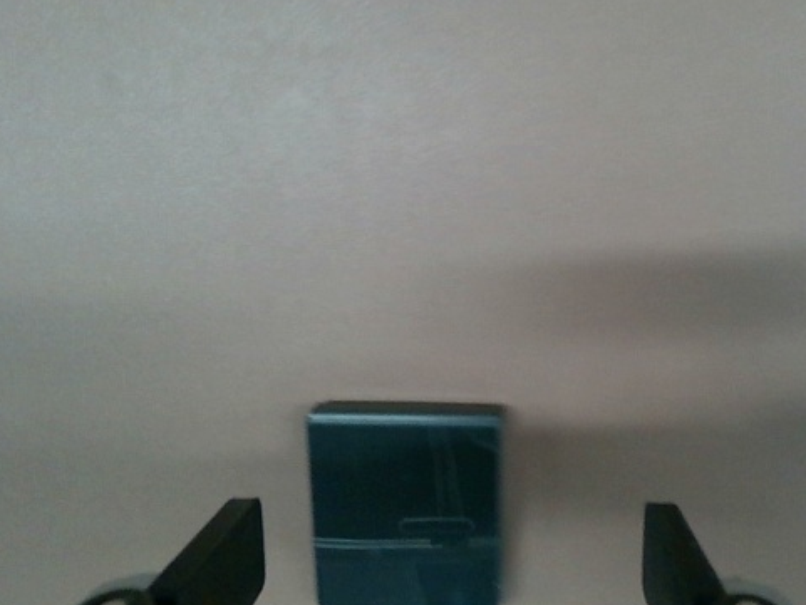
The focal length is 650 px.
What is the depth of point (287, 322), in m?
0.25
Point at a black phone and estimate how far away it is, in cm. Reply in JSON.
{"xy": [406, 511], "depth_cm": 24.1}
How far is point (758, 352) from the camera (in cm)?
24.1
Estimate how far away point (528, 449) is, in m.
0.25
